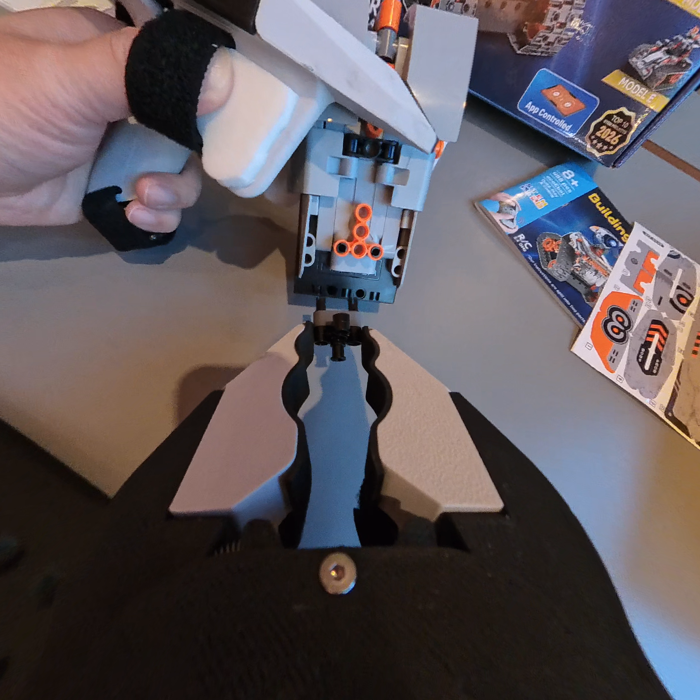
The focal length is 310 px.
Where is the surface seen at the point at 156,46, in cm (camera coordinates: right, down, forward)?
(-5.7, -9.0, 9.3)

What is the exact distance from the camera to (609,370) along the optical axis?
8.61 inches

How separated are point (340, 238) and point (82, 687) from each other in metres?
0.149

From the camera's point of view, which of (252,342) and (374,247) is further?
(252,342)

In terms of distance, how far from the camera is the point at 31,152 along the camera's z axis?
4.18 inches

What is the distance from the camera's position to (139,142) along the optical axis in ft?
0.449

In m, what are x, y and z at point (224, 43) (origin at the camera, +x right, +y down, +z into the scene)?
(-0.040, -0.097, 0.100)

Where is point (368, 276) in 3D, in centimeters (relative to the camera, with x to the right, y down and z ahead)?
(0.9, -3.8, 16.2)

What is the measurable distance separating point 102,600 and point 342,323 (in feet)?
0.366

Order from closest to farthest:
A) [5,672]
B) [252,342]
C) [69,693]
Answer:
1. [69,693]
2. [5,672]
3. [252,342]

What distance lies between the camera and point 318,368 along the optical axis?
17.9 cm

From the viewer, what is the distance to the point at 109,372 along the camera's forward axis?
0.508ft

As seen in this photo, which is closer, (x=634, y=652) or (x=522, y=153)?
(x=634, y=652)

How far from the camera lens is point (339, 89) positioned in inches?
3.91

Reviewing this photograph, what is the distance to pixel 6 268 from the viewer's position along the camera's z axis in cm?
16.3

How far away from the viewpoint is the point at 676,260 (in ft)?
0.899

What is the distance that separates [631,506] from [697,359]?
135 millimetres

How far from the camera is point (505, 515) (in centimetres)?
6.2

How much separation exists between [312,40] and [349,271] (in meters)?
0.083

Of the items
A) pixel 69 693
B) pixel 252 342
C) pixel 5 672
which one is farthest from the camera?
pixel 252 342

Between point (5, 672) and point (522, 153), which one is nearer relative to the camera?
point (5, 672)

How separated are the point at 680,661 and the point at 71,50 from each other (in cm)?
36.3

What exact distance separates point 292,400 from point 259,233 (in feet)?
0.478
